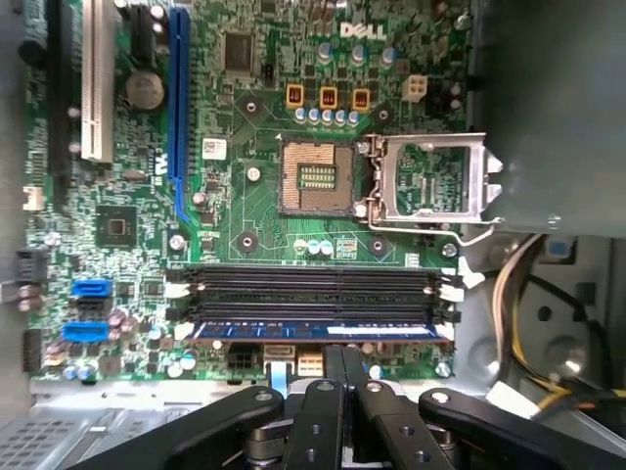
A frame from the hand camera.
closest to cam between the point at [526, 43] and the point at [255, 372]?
That's the point at [526, 43].
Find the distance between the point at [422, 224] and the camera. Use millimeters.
The point at [422, 224] sits about 226 millimetres away.
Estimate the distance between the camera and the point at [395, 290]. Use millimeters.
223 millimetres.
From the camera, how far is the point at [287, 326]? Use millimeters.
The depth is 210 millimetres.
